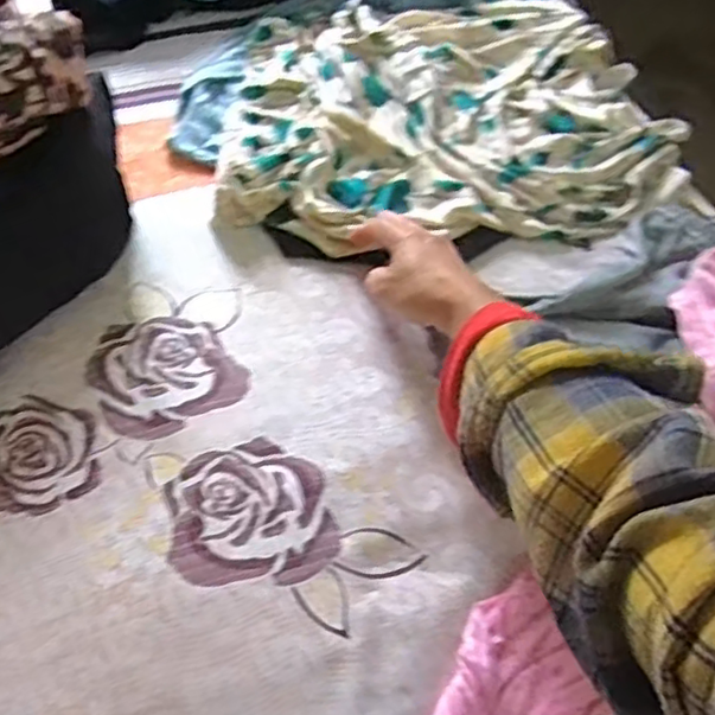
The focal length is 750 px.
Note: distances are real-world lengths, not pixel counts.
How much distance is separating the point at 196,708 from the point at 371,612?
0.399 ft

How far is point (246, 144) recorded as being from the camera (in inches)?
27.92

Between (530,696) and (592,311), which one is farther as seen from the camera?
(592,311)

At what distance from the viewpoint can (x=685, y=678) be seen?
0.256 m

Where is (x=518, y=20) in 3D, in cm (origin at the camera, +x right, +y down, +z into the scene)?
(17.8, -37.9, 90.8)

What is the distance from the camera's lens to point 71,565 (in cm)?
45.2

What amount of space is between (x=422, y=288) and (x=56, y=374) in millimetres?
279

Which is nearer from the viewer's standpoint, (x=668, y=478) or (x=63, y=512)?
(x=668, y=478)

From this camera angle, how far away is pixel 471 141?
2.507ft

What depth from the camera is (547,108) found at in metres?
0.825

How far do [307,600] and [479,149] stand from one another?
1.598 feet

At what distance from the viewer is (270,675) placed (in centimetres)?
42.4

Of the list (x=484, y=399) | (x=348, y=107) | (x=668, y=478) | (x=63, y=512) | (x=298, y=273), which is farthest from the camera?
(x=348, y=107)

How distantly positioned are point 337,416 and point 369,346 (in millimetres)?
77

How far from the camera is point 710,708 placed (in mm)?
250

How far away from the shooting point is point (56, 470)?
0.493 meters

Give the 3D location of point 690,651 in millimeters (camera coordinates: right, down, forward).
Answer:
(110, 99, 256)

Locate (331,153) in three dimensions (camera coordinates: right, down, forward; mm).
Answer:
(-26, -185, 703)

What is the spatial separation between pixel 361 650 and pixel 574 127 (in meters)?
0.592

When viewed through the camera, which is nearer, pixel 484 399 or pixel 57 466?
pixel 484 399

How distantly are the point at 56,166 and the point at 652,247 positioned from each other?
520mm

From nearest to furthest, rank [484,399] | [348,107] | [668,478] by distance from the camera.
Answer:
[668,478] → [484,399] → [348,107]

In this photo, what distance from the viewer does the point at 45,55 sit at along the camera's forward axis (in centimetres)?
52.9
